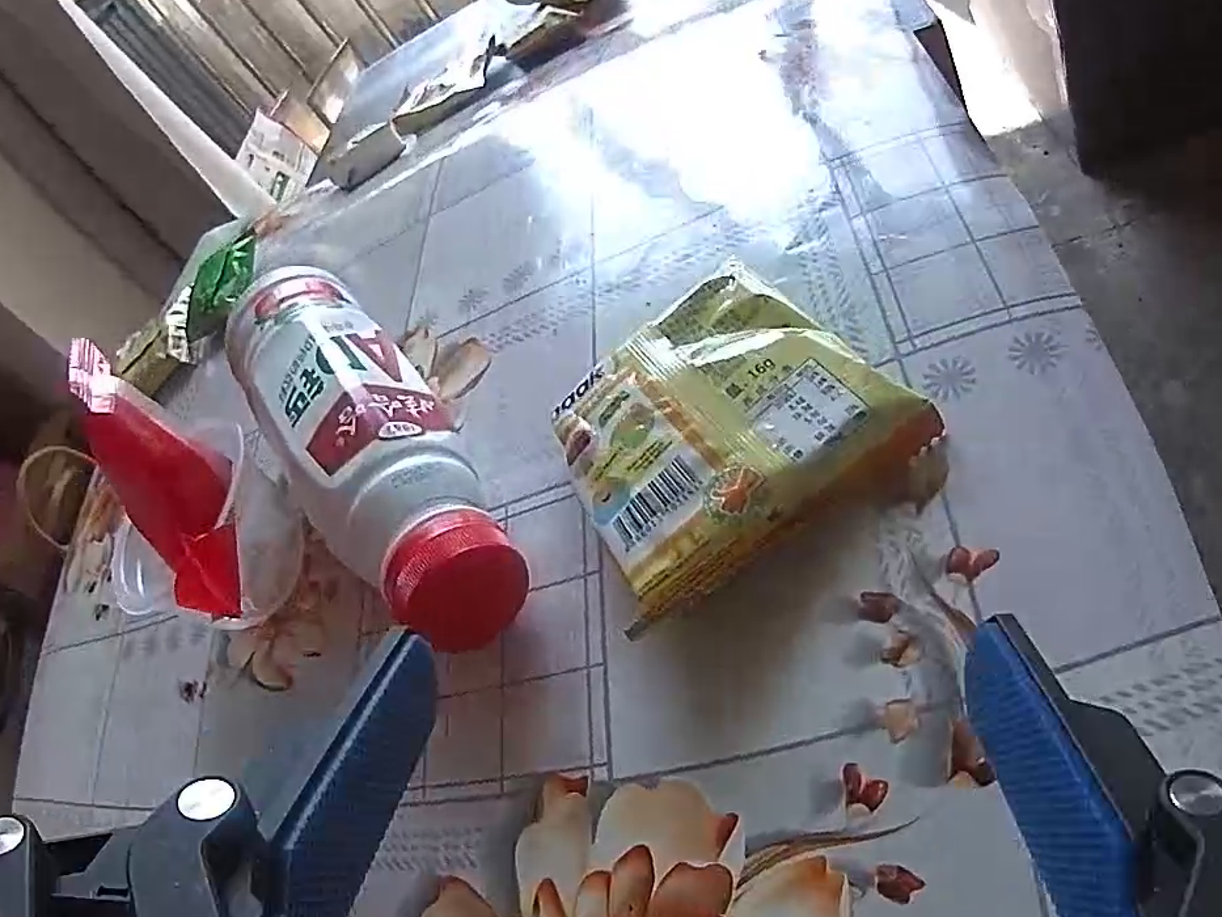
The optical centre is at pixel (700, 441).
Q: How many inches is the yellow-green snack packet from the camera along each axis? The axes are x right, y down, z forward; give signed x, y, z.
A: 0.4, 0.0, 8.2
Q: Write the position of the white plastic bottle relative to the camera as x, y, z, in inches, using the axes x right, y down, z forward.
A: -4.0, 0.1, 9.0
